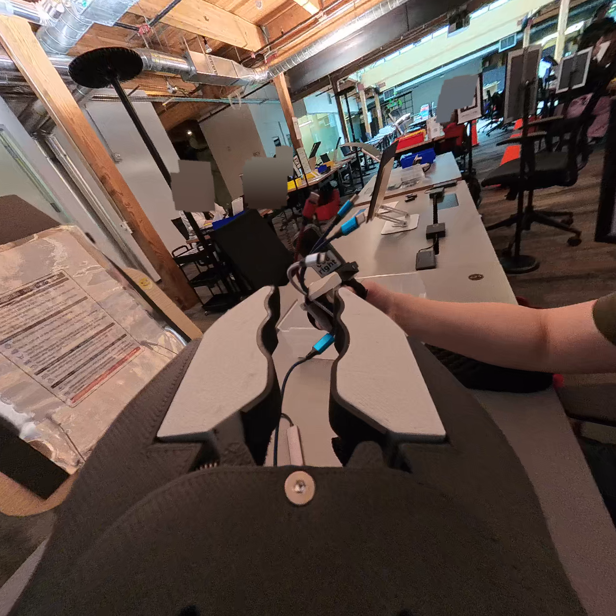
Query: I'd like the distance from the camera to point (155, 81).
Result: It's roughly 14.6 feet from the lens.
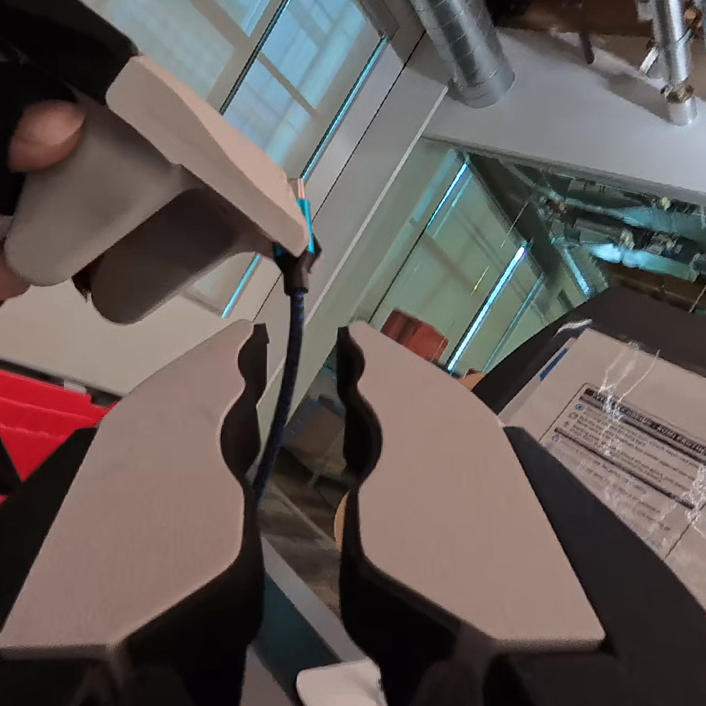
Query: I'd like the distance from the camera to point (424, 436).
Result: It's roughly 0.3 feet from the lens.
